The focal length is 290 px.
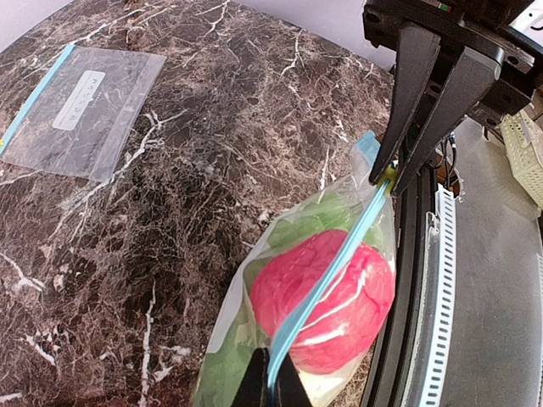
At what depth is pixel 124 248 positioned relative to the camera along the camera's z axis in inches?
10.20

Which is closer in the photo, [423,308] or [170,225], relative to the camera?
[170,225]

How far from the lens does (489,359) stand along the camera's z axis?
1.012 feet

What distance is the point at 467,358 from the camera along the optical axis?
301 millimetres

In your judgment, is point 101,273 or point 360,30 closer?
point 101,273

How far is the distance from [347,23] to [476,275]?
57.6 cm

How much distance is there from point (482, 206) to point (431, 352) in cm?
31.5

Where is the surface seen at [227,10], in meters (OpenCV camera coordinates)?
(-0.074, -0.397, 0.501)

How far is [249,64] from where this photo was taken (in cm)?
42.9

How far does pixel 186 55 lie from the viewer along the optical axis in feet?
1.32

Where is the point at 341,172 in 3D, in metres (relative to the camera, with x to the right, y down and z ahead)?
(0.103, -0.043, 0.377)

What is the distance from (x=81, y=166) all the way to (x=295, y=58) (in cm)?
39.0

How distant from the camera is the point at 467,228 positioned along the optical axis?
1.334ft

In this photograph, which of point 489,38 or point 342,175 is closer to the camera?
point 489,38

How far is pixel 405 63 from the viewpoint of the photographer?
0.357ft

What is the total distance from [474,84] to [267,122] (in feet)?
1.00

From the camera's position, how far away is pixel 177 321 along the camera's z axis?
0.24 metres
